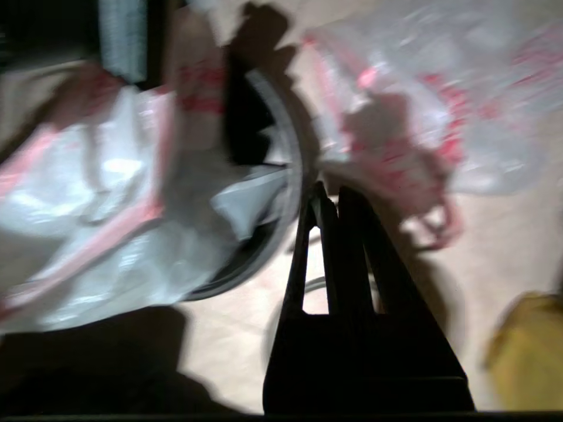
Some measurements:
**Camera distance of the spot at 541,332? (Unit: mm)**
Around 499 millimetres.

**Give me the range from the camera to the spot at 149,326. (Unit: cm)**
Around 69.6 centimetres.

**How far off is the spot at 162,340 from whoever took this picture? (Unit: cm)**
Around 69.4 centimetres.

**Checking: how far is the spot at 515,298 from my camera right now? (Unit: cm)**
Around 57.1 centimetres.

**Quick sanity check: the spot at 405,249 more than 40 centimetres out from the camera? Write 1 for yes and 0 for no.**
1

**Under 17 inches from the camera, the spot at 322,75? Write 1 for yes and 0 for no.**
0

